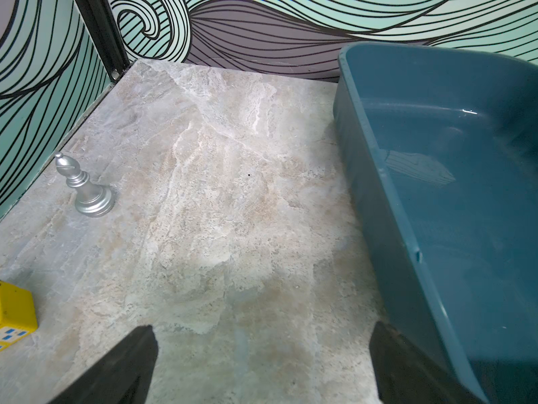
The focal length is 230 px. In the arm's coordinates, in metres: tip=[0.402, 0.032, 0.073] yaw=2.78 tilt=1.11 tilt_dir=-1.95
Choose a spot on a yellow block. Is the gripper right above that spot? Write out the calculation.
Yellow block: at (2, 323)
Spot straight below the gripper: (258, 350)
Offset right in the picture ≈ -0.147 m
Offset up in the picture ≈ 0.010 m
Picture right, in the arm's axes = (cos(yaw), sin(yaw)) = (cos(2.78), sin(2.78)) = (-0.935, 0.354)
Picture up, in the arm's axes = (-sin(yaw), cos(yaw)) = (-0.354, -0.935)
Move = offset right · picture right + offset up · picture up = -0.147 · (-0.935, 0.354) + 0.010 · (-0.354, -0.935) = (0.134, -0.061) m
New position = tip + move = (0.402, 0.032) + (0.134, -0.061) = (0.536, -0.029) m
Distance to move = √(0.134² + (-0.061)²) = 0.147 m
Lined up (within 0.02 m)? 0.147 ≥ 0.02, so no
